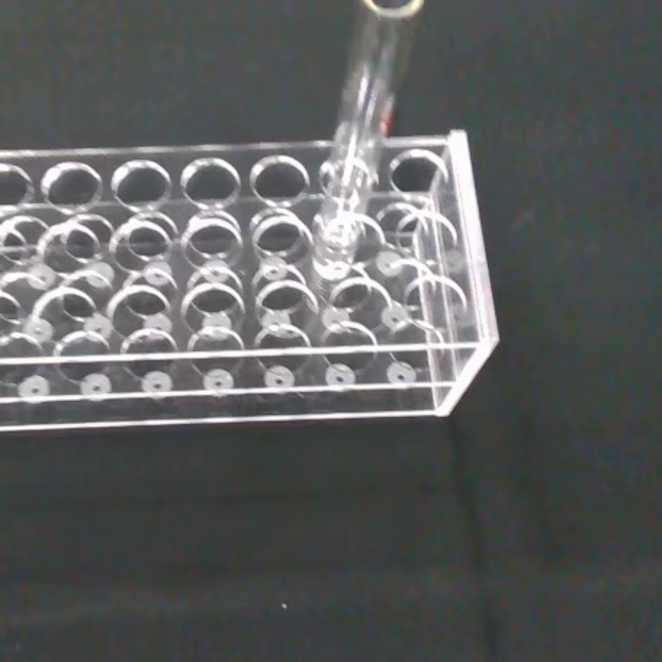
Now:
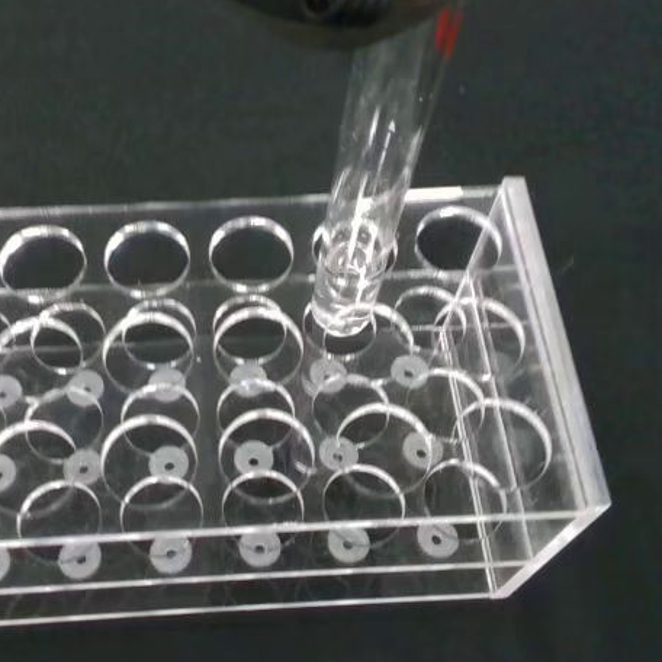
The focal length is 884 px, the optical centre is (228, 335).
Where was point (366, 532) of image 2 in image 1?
[353, 370]
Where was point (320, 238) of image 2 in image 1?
[327, 171]
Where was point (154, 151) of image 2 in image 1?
[209, 93]
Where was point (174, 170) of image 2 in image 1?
[225, 109]
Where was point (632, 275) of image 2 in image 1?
[564, 196]
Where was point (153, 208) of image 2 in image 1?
[215, 146]
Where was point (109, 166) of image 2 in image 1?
[175, 104]
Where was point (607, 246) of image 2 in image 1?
[549, 174]
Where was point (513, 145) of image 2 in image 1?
[485, 94]
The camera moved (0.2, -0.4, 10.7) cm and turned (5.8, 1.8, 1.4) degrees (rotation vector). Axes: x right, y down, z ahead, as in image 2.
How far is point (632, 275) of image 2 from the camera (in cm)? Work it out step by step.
Match in image 1: (564, 196)
Lens distortion: small
Corrected for the turn = (564, 196) rotated by (-5.8, -1.8, -1.4) degrees = (527, 280)
Shift in x = 527 - 632 = -105 px
Pixels from centre = 527 - 228 = 299 px
Depth = (focal length * move right - pixels from centre * move ahead) / shift = (884 * 0.2 - 299 * 10.7) / (-105) = (176.8 - 3199.3) / (-105) = -3022.5 / (-105) = 28.8 cm
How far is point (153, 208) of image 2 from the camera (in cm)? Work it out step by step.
Match in image 1: (215, 146)
Lens distortion: small
Corrected for the turn = (215, 146) rotated by (-5.8, -1.8, -1.4) degrees = (184, 238)
Shift in x = 184 - 153 = 31 px
Pixels from centre = 184 - 228 = -44 px
Depth = (focal length * move right - pixels from centre * move ahead) / shift = (884 * 0.2 - (-44) * 10.7) / 31 = (176.8 - (-470.8)) / 31 = 647.6 / 31 = 20.9 cm
